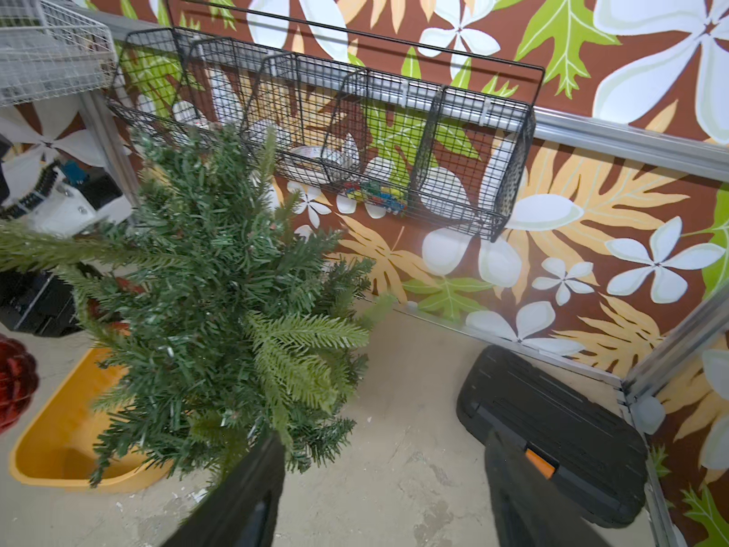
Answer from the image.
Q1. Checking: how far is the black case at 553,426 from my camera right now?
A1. ~16.6 in

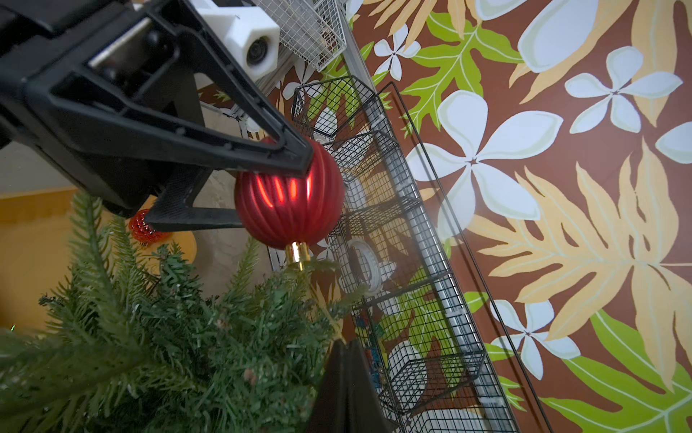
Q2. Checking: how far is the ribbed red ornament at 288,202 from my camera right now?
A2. ~4.2 in

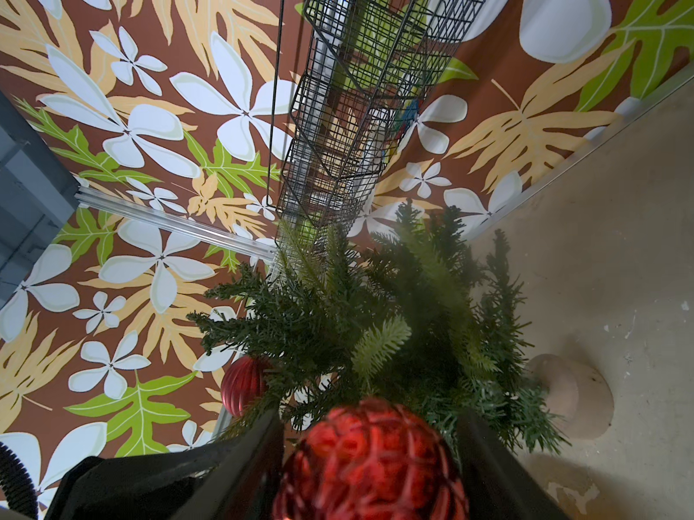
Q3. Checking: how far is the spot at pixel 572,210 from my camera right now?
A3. ~15.4 in

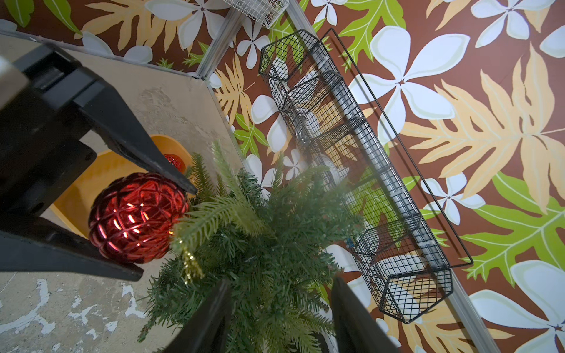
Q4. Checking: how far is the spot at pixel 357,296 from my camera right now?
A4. ~22.4 in

